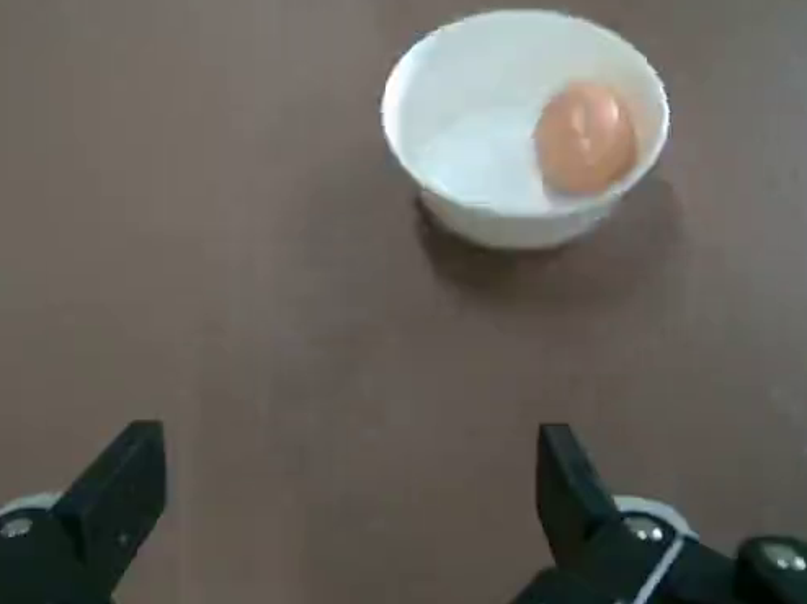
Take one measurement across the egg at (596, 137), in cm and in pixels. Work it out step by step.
Physical size: about 4.2 cm
Edges: (535, 137), (634, 137)
Size in the image = 634 - 535 = 99 px
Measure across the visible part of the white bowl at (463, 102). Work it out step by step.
Physical size: about 10.9 cm
Edges: (435, 32), (611, 209)
Size in the image = sqrt((611 - 435)^2 + (209 - 32)^2) = 250 px
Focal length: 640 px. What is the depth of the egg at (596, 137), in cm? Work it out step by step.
Distance from the camera = focal length * physical size / size in the image = 640 * 4.2 / 99 = 27.2 cm
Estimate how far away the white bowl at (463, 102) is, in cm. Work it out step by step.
Distance from the camera = focal length * physical size / size in the image = 640 * 10.9 / 250 = 27.9 cm
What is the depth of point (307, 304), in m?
0.279
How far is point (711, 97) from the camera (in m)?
0.318
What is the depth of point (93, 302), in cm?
29.1
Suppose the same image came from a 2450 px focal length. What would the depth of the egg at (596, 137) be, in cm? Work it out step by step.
Distance from the camera = focal length * physical size / size in the image = 2450 * 4.2 / 99 = 103.9 cm
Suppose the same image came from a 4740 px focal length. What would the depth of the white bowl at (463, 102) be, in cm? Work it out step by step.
Distance from the camera = focal length * physical size / size in the image = 4740 * 10.9 / 250 = 206.7 cm
